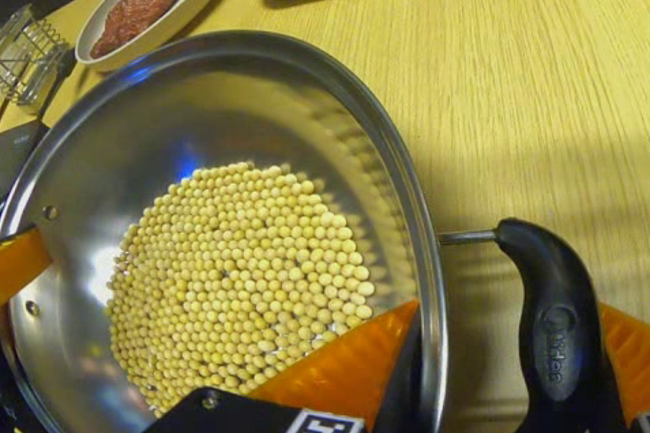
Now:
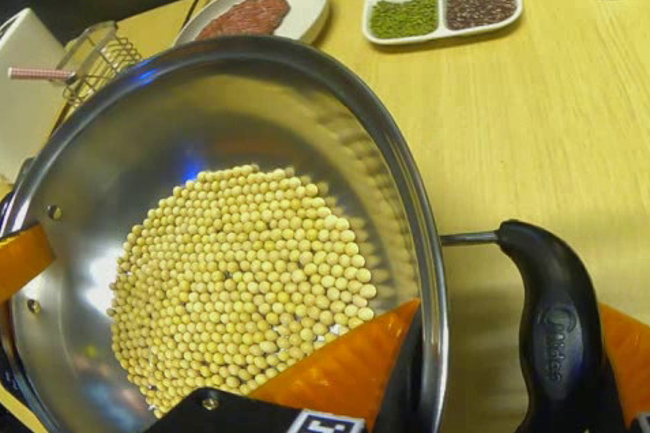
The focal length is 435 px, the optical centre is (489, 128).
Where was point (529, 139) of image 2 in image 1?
[415, 100]
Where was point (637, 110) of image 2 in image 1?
[567, 58]
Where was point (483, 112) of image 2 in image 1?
[364, 68]
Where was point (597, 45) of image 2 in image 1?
out of view
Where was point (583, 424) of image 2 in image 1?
on the gripper
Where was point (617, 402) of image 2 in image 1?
on the gripper
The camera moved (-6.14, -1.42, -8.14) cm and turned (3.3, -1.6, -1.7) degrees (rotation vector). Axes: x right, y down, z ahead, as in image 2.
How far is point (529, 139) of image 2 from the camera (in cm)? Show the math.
In image 1: (415, 100)
Lens distortion: small
With the camera's turn undone = (415, 100) rotated by (-3.3, 1.6, 1.7) degrees = (428, 123)
Disparity in x = 428 - 529 = -101 px
Pixels from centre = 428 - 489 = -61 px
Depth = (focal length * move right - pixels from centre * move ahead) / disparity = (435 * (-6.14) - (-61) * (-8.14)) / (-101) = (-2670.9 - 496.54) / (-101) = -3167.44 / (-101) = 31.4 cm
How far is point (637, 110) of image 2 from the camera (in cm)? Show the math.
In image 1: (567, 58)
Lens distortion: too large to triangulate
Depth by eye ≈ 31.8 cm
